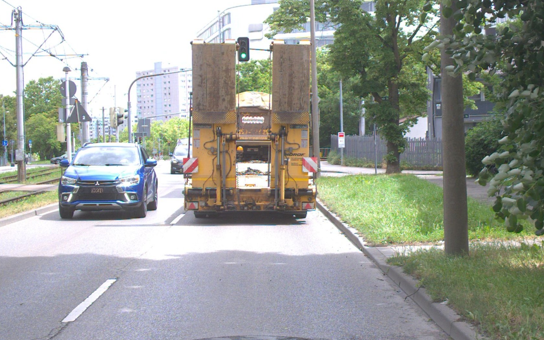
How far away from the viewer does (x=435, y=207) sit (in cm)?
2010

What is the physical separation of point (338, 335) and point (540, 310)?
1.60 meters

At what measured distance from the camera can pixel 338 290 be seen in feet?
38.2

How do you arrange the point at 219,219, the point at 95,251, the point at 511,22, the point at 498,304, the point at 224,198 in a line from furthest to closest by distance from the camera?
the point at 219,219 → the point at 224,198 → the point at 95,251 → the point at 511,22 → the point at 498,304

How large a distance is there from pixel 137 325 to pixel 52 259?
19.4 ft

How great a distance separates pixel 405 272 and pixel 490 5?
3345 millimetres

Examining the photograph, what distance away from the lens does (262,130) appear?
31.7 meters

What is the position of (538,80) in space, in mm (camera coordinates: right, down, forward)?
(2439, -819, 10093)

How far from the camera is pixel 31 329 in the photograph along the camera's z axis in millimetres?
9168

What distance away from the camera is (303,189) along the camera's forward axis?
20.6 metres

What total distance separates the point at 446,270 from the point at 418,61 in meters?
33.1

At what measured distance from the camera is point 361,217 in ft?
65.6

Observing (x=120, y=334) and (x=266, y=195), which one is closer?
(x=120, y=334)

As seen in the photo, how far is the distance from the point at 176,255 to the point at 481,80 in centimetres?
629

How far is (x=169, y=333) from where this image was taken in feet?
29.1

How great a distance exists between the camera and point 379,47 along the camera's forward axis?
141 ft

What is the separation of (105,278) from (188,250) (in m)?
3.29

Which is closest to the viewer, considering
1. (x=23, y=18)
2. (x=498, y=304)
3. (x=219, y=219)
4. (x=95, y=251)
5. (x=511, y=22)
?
(x=498, y=304)

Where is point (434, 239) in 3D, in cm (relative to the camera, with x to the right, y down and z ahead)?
(230, 98, 1566)

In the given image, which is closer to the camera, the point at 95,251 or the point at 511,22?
the point at 511,22

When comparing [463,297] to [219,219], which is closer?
[463,297]

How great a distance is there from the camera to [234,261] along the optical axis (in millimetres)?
14543

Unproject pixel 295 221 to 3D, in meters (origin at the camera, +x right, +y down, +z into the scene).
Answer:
(0.47, 1.03, 22.07)
